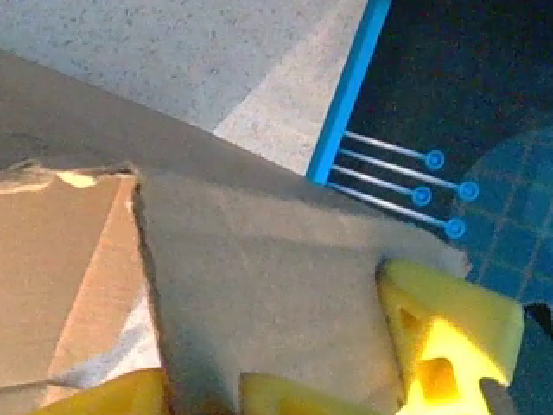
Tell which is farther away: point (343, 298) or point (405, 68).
Point (405, 68)
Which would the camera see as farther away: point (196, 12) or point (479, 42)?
Point (479, 42)
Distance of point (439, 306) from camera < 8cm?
No
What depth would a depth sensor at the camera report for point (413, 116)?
67.9cm
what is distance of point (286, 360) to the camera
11.9cm
